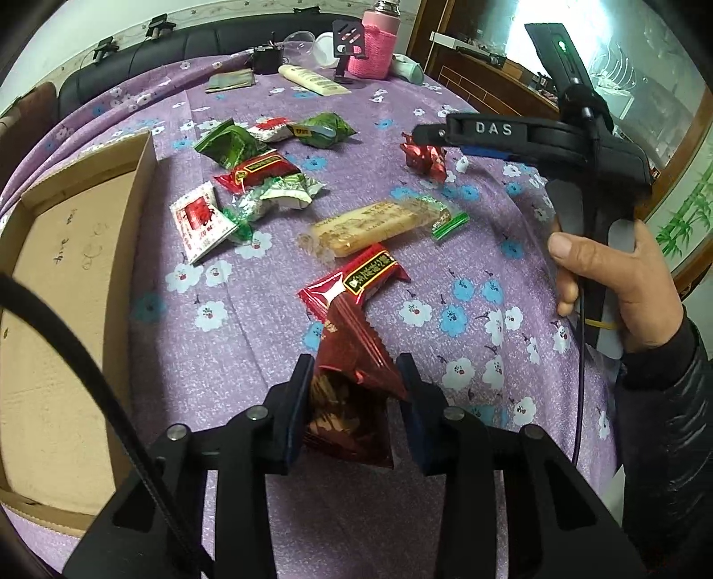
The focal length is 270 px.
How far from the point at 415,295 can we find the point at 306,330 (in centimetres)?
6.9

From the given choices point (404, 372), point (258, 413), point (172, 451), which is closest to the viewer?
point (172, 451)

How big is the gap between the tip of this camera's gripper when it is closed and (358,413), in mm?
43

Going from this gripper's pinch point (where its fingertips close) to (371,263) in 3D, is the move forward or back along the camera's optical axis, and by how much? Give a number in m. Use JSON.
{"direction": "forward", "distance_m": 0.021}

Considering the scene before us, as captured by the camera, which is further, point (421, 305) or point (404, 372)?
point (421, 305)

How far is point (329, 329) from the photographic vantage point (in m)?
0.101

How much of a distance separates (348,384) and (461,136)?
140mm

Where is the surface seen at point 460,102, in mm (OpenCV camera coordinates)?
(191, -345, 378)

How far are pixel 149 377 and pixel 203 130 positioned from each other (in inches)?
10.23

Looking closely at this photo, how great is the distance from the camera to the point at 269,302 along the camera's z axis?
147 mm

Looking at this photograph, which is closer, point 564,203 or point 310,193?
point 564,203

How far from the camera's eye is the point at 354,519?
3.68 inches

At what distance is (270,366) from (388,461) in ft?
0.238

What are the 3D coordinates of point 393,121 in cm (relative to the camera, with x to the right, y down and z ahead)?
(4.9, -21.3, 28.8)

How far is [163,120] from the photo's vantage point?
23.8 centimetres

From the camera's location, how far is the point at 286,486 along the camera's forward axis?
0.099 meters

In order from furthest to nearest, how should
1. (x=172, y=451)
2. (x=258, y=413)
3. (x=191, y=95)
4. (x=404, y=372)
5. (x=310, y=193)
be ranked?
(x=191, y=95), (x=310, y=193), (x=404, y=372), (x=258, y=413), (x=172, y=451)

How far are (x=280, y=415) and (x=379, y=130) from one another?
0.301 meters

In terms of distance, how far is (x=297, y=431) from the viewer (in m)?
0.077

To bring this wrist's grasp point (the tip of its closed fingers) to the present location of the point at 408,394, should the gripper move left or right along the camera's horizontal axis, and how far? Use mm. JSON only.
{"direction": "right", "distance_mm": 19}

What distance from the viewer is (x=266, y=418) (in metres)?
0.074

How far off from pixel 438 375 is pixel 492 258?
0.108m

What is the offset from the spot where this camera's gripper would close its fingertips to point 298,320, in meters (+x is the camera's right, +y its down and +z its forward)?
(-0.029, -0.021, 0.014)

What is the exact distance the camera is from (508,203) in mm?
237

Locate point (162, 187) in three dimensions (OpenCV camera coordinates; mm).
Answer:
(-163, -91, 179)

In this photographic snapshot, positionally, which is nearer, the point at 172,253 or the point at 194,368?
the point at 194,368

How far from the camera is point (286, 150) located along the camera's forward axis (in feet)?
0.749
